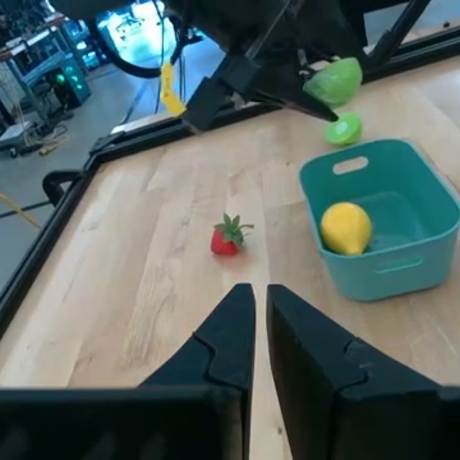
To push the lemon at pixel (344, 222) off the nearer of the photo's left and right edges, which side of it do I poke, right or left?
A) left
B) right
A) left
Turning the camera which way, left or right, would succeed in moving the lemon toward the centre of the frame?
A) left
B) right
B) right
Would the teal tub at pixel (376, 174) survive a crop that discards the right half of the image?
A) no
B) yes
A) no
